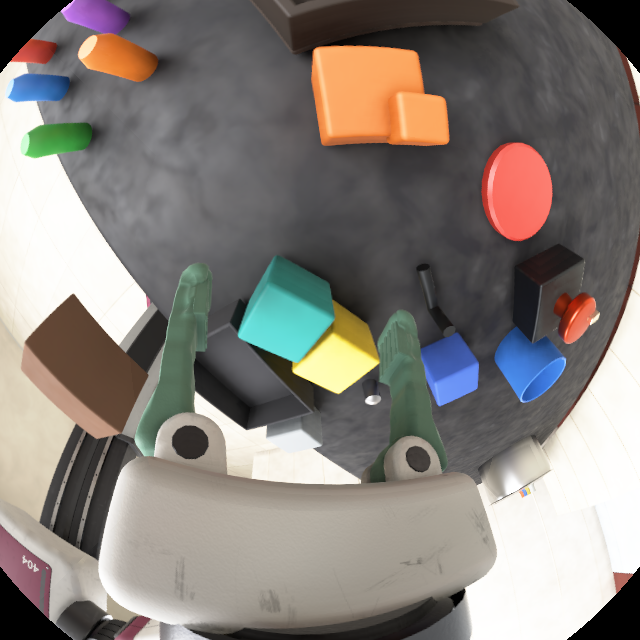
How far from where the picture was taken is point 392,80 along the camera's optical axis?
0.241 feet

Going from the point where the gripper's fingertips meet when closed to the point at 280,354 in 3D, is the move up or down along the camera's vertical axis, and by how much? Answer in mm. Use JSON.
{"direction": "down", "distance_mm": 32}

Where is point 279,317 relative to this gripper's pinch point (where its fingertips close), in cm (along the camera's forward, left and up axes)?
(1.7, 1.6, -0.5)

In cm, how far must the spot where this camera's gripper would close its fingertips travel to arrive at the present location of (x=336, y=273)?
6.7

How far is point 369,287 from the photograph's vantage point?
200mm

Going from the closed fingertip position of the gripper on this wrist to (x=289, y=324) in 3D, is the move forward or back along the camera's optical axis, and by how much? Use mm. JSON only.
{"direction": "forward", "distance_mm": 20}

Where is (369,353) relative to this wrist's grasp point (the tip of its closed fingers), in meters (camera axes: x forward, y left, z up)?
(0.043, -0.047, -0.032)

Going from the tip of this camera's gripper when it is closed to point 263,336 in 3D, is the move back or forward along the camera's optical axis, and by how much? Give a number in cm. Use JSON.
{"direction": "forward", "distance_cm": 2.5}

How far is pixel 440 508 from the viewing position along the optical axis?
38 millimetres

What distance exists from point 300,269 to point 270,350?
2.51 inches

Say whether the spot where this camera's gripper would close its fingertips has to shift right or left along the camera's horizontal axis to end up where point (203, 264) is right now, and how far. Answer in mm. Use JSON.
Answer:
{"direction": "left", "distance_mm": 48}

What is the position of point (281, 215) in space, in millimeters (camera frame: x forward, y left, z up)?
(161, 27, 74)

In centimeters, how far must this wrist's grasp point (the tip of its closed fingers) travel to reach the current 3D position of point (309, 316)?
1.9

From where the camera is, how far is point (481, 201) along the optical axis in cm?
15.4

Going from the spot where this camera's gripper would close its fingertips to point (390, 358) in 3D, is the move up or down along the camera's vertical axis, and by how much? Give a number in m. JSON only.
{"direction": "down", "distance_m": 0.026}

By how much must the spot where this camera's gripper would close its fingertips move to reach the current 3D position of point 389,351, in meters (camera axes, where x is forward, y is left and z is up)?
(-0.015, -0.045, -0.023)

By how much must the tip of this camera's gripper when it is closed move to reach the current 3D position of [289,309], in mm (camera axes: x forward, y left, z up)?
(14, 9, -1)

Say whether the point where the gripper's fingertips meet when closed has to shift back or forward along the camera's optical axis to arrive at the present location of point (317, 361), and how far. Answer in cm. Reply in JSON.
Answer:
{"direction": "forward", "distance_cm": 4.1}

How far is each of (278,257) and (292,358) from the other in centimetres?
7.4

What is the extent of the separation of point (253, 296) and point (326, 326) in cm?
6.1
